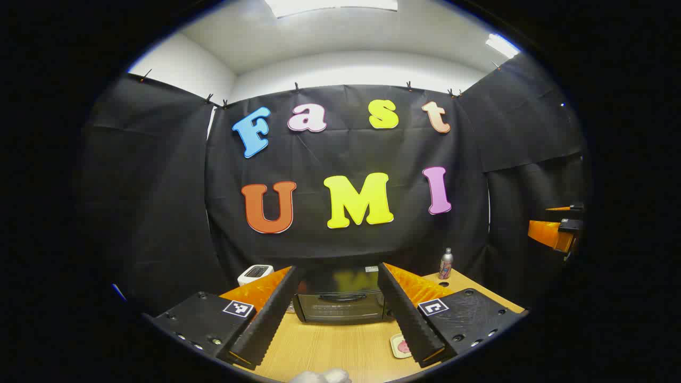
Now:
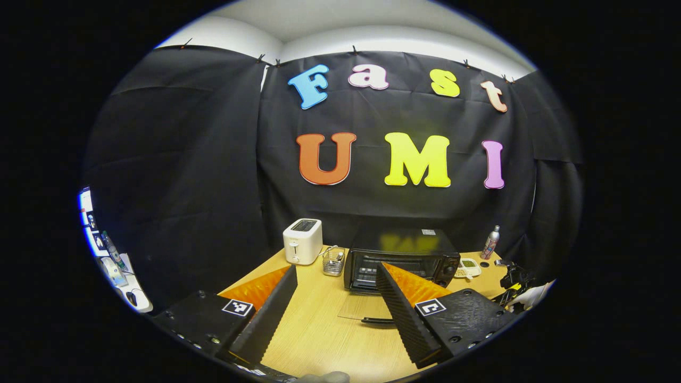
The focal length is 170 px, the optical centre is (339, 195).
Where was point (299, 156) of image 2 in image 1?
[245, 206]
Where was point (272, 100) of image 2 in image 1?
[218, 146]
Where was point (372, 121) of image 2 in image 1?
[310, 167]
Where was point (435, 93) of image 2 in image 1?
[373, 128]
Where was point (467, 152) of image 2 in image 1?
[408, 184]
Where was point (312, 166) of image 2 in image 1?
[257, 216]
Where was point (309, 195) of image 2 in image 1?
[259, 242]
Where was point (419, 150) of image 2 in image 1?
[358, 190]
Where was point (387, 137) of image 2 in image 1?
[326, 182]
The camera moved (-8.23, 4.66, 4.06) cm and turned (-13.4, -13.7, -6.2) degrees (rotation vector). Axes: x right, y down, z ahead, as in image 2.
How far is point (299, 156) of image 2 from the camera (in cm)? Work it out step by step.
Match in image 1: (245, 206)
Lens distortion: too large to triangulate
Depth by eye ≈ 83.7 cm
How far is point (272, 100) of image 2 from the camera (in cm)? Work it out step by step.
Match in image 1: (218, 146)
Lens distortion: too large to triangulate
Depth by eye ≈ 75.3 cm
